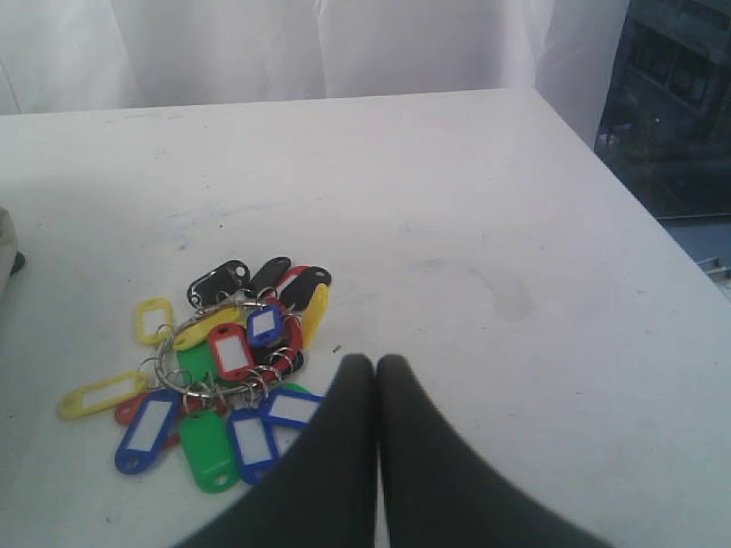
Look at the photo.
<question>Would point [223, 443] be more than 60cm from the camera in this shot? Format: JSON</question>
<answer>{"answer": false}</answer>
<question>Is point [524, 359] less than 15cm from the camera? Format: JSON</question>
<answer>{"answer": false}</answer>
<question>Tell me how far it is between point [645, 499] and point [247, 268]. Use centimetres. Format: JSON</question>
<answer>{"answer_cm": 26.7}</answer>
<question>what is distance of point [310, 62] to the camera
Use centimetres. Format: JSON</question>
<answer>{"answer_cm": 73.4}</answer>
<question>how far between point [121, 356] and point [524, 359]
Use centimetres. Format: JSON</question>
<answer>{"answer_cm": 24.8}</answer>
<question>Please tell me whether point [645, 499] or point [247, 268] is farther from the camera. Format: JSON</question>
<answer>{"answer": "point [247, 268]"}</answer>
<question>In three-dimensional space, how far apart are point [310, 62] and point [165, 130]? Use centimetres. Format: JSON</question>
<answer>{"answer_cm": 21.1}</answer>
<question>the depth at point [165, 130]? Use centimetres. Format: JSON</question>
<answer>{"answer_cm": 64.0}</answer>
